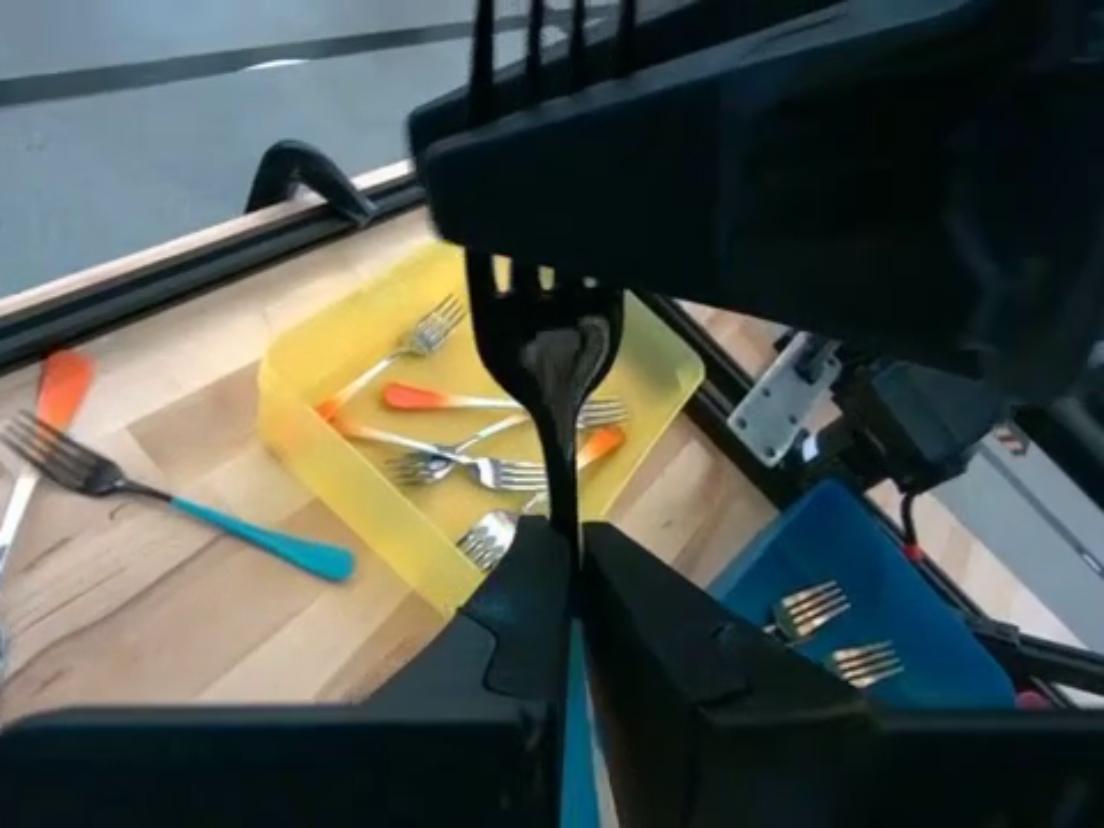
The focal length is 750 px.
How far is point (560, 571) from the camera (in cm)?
8.6
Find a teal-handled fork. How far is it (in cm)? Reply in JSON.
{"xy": [88, 472], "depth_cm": 35.6}
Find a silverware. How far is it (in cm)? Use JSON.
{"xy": [870, 663], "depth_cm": 51.2}
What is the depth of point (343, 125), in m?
1.95
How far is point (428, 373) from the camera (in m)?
0.49
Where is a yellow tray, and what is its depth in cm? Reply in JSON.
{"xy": [410, 520], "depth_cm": 36.6}
